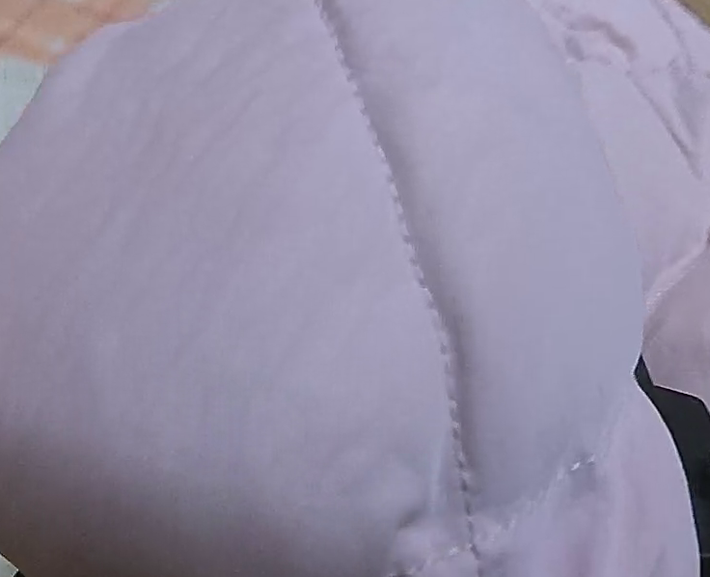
the surface at (450, 303) camera range = 2.4 in
camera range to the surface at (499, 273) = 2.5 in
distance from the surface at (450, 303) to the surface at (232, 499) = 1.2 in
the surface at (304, 541) observed depth = 2.1 in
the surface at (263, 471) depth from viewpoint = 2.2 in
the surface at (266, 207) distance from viewpoint = 2.5 in
distance from the surface at (552, 429) to the surface at (304, 541) = 1.1 in
viewer distance to the surface at (232, 499) = 2.2 in
